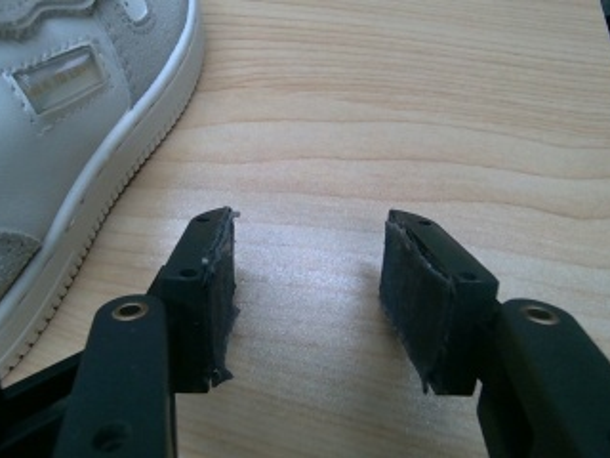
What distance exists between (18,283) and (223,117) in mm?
80

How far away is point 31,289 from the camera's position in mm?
95

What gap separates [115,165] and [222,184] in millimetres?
31

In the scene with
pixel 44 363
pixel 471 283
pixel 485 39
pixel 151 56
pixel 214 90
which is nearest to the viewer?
pixel 471 283

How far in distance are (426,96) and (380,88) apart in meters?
0.016

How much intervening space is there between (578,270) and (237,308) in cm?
9.6

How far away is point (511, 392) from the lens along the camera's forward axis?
0.211 feet

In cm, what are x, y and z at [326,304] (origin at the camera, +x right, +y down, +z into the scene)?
(0.6, 2.0, 11.1)

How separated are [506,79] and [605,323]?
90mm

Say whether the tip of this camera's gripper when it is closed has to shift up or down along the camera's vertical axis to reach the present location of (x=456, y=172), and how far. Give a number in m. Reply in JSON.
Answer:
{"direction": "up", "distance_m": 0.024}

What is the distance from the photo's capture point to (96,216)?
0.113 m

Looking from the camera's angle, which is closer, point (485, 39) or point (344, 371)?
point (344, 371)

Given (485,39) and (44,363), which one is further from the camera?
(485,39)

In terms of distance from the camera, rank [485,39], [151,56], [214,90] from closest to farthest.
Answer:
[151,56], [214,90], [485,39]

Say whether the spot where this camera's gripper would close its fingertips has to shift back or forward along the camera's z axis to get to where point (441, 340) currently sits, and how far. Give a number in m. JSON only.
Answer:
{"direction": "back", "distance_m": 0.041}

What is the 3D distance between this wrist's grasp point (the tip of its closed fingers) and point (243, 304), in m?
0.022

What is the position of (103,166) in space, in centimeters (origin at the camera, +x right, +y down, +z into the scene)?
(-5.5, -1.7, 10.9)

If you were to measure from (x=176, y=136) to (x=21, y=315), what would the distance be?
7.0 centimetres

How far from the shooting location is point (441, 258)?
7.5cm

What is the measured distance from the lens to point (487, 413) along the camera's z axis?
0.233 feet

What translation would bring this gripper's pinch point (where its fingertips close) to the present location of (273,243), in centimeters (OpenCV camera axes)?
(-1.0, -0.2, 0.6)

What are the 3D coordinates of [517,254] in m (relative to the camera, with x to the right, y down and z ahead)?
(0.060, 0.007, 0.123)

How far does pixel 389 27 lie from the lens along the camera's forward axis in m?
0.166

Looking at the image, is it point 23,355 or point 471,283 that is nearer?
point 471,283

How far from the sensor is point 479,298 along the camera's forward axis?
6.9 cm

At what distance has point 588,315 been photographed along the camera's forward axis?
11.6cm

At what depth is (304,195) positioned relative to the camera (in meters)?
0.127
